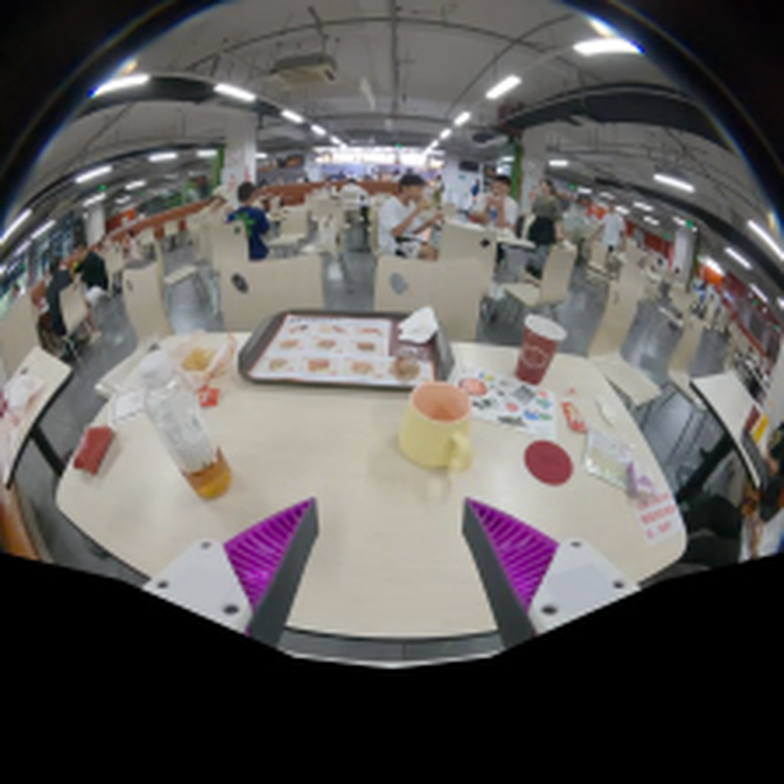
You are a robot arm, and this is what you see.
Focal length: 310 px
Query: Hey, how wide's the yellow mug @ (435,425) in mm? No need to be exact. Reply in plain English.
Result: Width-wise, the yellow mug @ (435,425) comes in at 89 millimeters.
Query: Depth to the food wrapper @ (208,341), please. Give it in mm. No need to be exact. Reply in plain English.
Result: Seen from the camera, the food wrapper @ (208,341) lies at a depth of 652 millimeters.
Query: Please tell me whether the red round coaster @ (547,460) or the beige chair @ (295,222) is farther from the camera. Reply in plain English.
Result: Of the pair the red round coaster @ (547,460) and the beige chair @ (295,222), the one farther out is the beige chair.
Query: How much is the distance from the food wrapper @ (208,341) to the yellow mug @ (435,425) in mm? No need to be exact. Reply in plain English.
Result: The actual distance between the food wrapper @ (208,341) and the yellow mug @ (435,425) is close to 604 millimeters.
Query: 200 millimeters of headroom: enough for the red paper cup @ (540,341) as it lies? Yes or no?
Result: Yes
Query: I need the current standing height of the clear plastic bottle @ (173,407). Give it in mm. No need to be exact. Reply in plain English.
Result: The clear plastic bottle @ (173,407) rises 204 millimeters from the work surface.
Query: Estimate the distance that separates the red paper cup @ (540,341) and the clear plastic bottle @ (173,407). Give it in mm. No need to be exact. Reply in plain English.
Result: As the crow flies, the red paper cup @ (540,341) to the clear plastic bottle @ (173,407) is 589 millimeters.
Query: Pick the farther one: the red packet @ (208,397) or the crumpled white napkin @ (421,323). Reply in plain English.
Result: Of the red packet @ (208,397) and the crumpled white napkin @ (421,323), the more distant from the viewpoint is the crumpled white napkin.
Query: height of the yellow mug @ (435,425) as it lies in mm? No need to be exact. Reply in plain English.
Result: In this pose, the height of the yellow mug @ (435,425) is 89 millimeters.
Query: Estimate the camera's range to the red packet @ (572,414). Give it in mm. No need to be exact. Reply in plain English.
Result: From the lens, the red packet @ (572,414) is about 526 millimeters away.
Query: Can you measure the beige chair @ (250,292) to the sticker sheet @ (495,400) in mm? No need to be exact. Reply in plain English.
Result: The straight-line distance between the beige chair @ (250,292) and the sticker sheet @ (495,400) is 791 millimeters.
